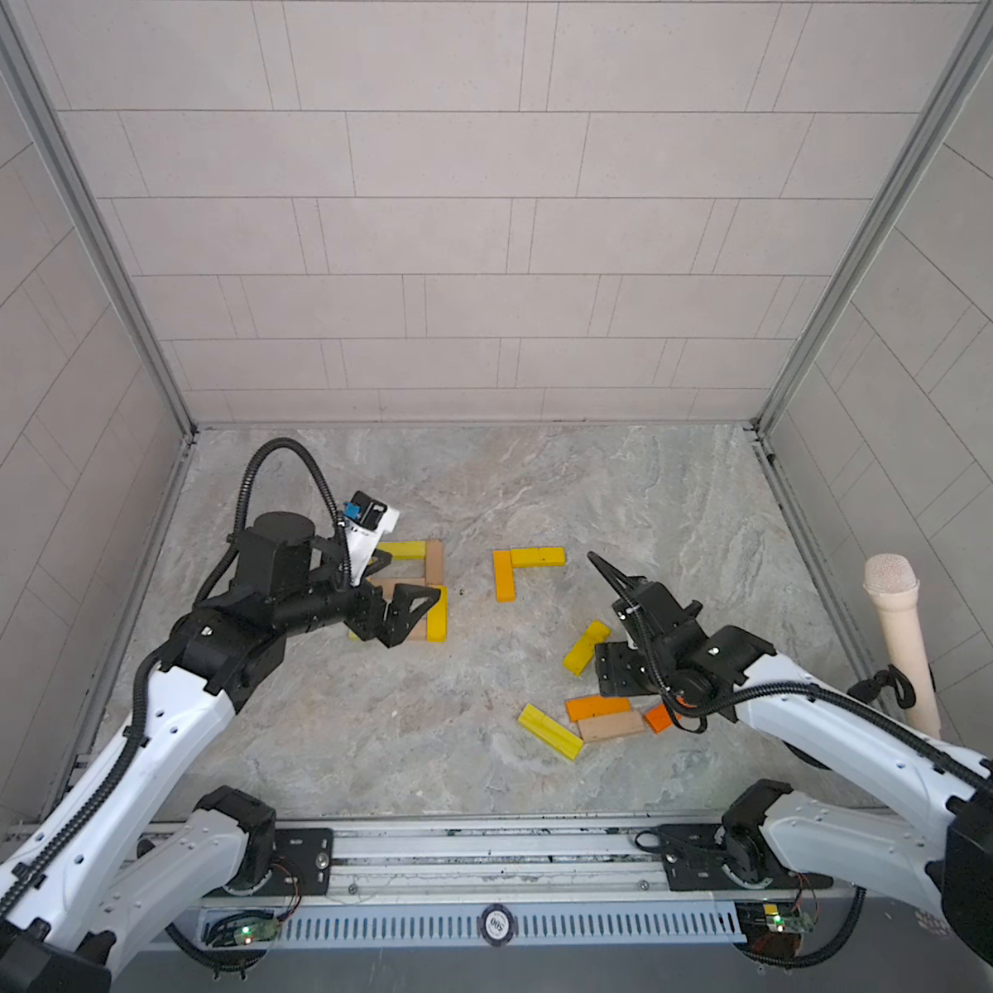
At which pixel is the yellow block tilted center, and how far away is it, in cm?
(570, 745), 81.8 cm
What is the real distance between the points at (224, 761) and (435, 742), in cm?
28.8
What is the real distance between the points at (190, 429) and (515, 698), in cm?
82.2
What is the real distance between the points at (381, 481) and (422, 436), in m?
0.14
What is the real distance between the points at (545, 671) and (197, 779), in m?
0.50
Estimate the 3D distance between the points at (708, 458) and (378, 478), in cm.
63.9
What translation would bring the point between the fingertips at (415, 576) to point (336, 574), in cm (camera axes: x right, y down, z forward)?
-7.8, -1.6, -8.6
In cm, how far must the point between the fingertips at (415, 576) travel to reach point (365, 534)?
12.2
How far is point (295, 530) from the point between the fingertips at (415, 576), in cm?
20.1
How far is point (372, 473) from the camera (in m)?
1.15
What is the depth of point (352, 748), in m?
0.84
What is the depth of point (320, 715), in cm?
86.1
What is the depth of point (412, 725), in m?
0.85
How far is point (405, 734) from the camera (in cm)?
85.0
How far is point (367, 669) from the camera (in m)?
0.91
